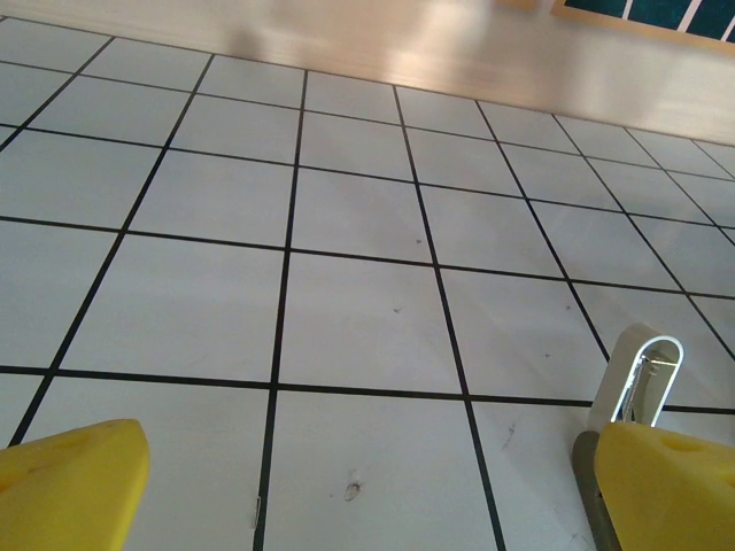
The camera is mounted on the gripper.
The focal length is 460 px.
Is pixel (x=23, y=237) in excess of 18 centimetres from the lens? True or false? true
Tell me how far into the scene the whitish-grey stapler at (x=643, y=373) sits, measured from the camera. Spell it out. twenty centimetres
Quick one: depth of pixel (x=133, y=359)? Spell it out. twenty-two centimetres
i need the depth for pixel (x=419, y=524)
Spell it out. nineteen centimetres
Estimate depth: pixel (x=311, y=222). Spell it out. thirty-two centimetres
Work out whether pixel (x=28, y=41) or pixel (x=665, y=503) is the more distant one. pixel (x=28, y=41)
